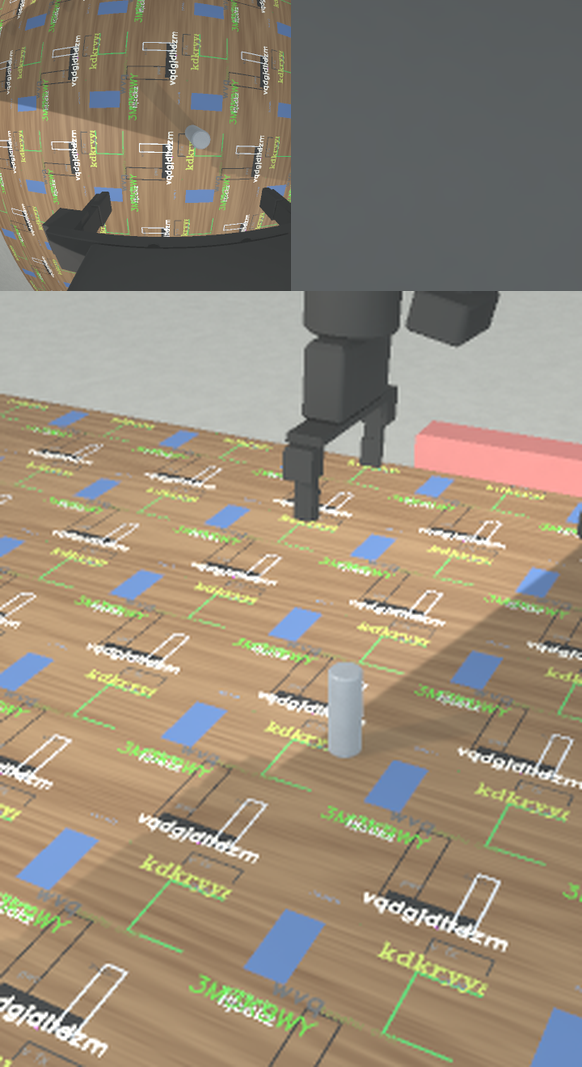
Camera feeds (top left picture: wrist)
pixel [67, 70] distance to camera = 28 cm
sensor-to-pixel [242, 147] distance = 28 cm
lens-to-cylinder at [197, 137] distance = 22 cm
